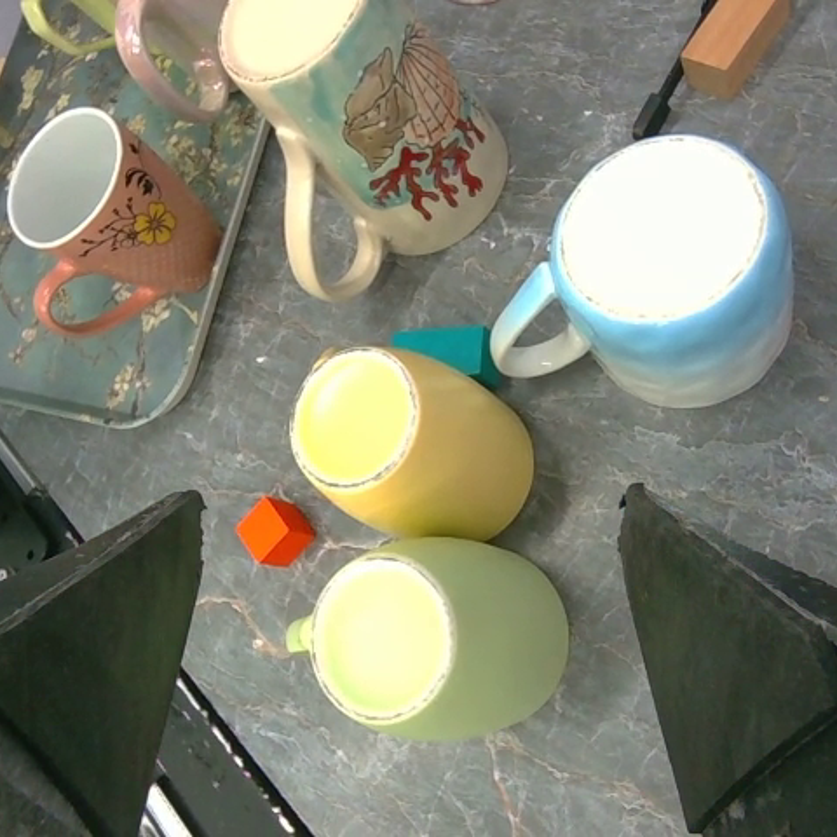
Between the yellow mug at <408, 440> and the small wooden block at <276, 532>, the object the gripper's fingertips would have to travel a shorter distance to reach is the yellow mug.
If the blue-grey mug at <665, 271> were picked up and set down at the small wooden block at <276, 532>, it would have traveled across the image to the left.
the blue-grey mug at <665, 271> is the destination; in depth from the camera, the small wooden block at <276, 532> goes closer
